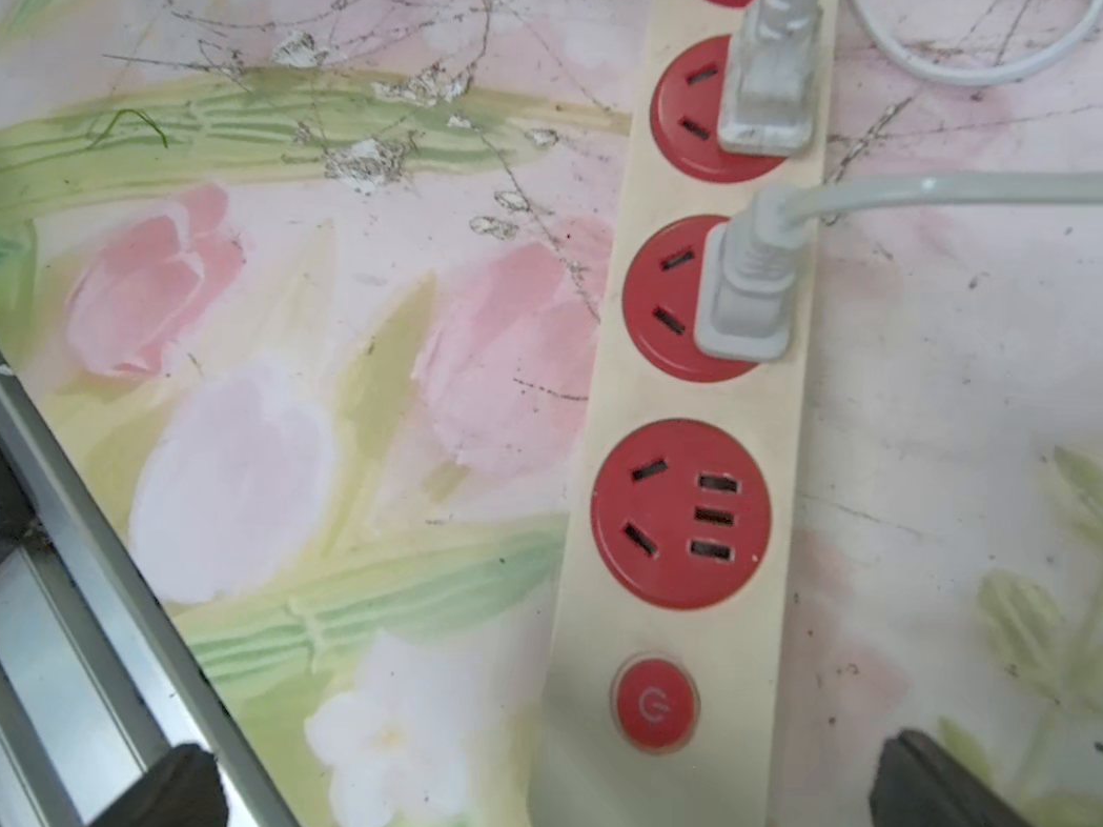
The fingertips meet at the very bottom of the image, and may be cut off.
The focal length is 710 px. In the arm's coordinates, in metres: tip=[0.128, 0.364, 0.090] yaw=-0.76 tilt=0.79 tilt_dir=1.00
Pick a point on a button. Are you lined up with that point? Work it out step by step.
Button: pixel (656, 706)
Going straight down, the gripper lands at: (590, 722)
Error right in the picture ≈ 0.013 m
Error up in the picture ≈ 0.004 m
Picture right, in the arm's axes = (cos(yaw), sin(yaw)) = (cos(-0.76), sin(-0.76)) = (0.725, -0.689)
Picture up, in the arm's axes = (-sin(yaw), cos(yaw)) = (0.689, 0.725)
Move = error right * picture right + error up * picture up = 0.013 * (0.725, -0.689) + 0.004 * (0.689, 0.725) = (0.012, -0.006) m
Goal = tip + move = (0.128, 0.364) + (0.012, -0.006) = (0.140, 0.358) m
Length of the move = sqrt(0.012^2 + (-0.006)^2) = 0.013 m
Lined up (within 0.02 m)? 0.013 < 0.02, so yes
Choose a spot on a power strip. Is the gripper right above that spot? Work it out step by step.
Power strip: pixel (644, 802)
Going straight down, the gripper lands at: (590, 722)
Error right in the picture ≈ 0.010 m
Error up in the picture ≈ -0.013 m
Picture right, in the arm's axes = (cos(yaw), sin(yaw)) = (cos(-0.76), sin(-0.76)) = (0.725, -0.689)
Picture up, in the arm's axes = (-sin(yaw), cos(yaw)) = (0.689, 0.725)
Move = error right * picture right + error up * picture up = 0.010 * (0.725, -0.689) + (-0.013) * (0.689, 0.725) = (-0.002, -0.016) m
Goal = tip + move = (0.128, 0.364) + (-0.002, -0.016) = (0.126, 0.348) m
Length of the move = sqrt((-0.002)^2 + (-0.016)^2) = 0.016 m
Lined up (within 0.02 m)? 0.016 < 0.02, so yes
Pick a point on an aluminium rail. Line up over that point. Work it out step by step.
Aluminium rail: pixel (86, 629)
Going straight down, the gripper lands at: (590, 722)
Error right in the picture ≈ -0.150 m
Error up in the picture ≈ 0.014 m
Picture right, in the arm's axes = (cos(yaw), sin(yaw)) = (cos(-0.76), sin(-0.76)) = (0.725, -0.689)
Picture up, in the arm's axes = (-sin(yaw), cos(yaw)) = (0.689, 0.725)
Move = error right * picture right + error up * picture up = -0.150 * (0.725, -0.689) + 0.014 * (0.689, 0.725) = (-0.099, 0.113) m
Goal = tip + move = (0.128, 0.364) + (-0.099, 0.113) = (0.029, 0.477) m
Length of the move = sqrt((-0.099)^2 + 0.113^2) = 0.150 m
Lined up to begin with (within 0.02 m)? 0.150 >= 0.02, so no
